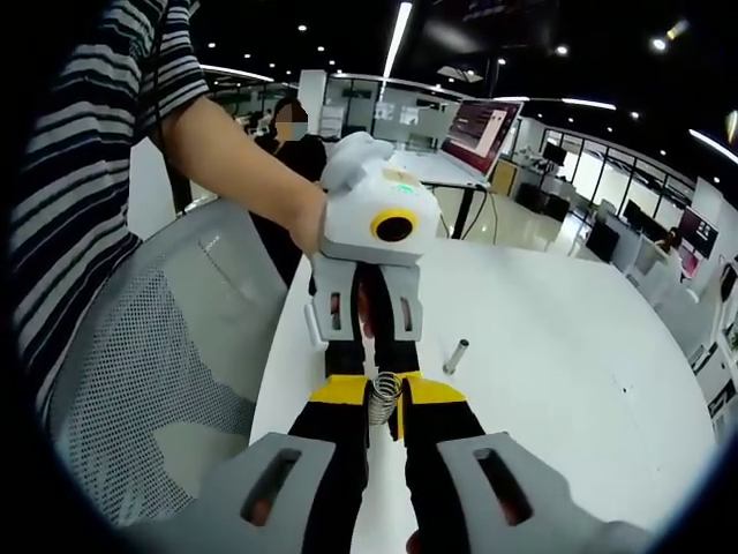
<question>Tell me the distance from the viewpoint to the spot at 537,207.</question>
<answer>~3.921 metres</answer>
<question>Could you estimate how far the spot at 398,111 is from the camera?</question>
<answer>~4.518 metres</answer>
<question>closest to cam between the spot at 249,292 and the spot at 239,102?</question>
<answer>The spot at 249,292</answer>
